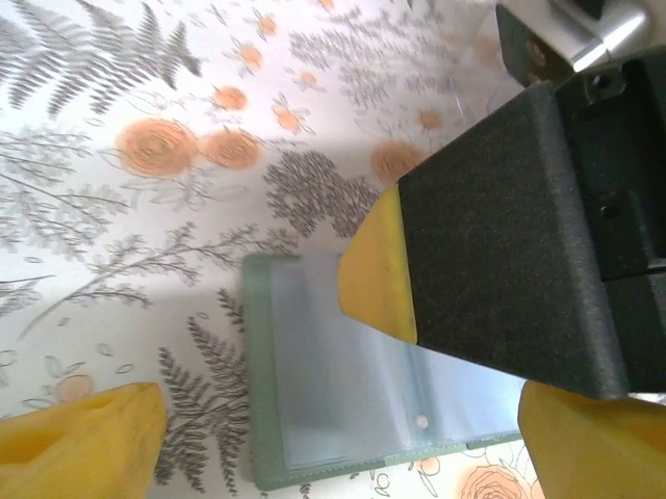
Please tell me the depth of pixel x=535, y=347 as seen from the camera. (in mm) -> Maybe 71 millimeters.
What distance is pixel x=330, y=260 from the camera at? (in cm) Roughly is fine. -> Its depth is about 22 centimeters.
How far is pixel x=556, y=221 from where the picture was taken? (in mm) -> Approximately 72 millimeters.
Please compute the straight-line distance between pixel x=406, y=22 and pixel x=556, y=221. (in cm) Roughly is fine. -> It comes to 32 centimeters.
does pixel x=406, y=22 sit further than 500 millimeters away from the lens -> no
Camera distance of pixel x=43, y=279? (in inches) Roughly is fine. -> 7 inches or so.
